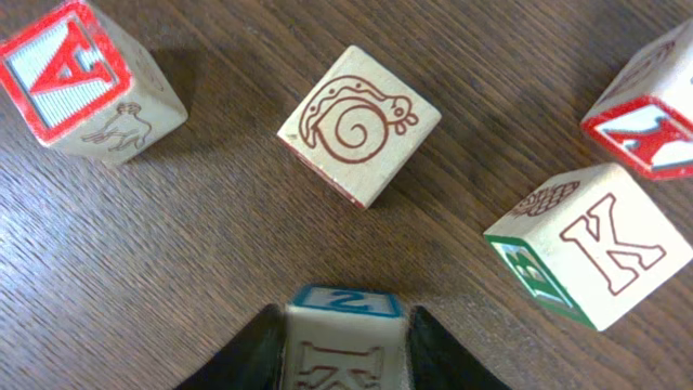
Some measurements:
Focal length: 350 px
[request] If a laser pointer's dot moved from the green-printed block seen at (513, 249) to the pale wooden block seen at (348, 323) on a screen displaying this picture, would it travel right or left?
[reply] Left.
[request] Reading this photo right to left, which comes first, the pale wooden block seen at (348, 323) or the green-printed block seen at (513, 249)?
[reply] The green-printed block.
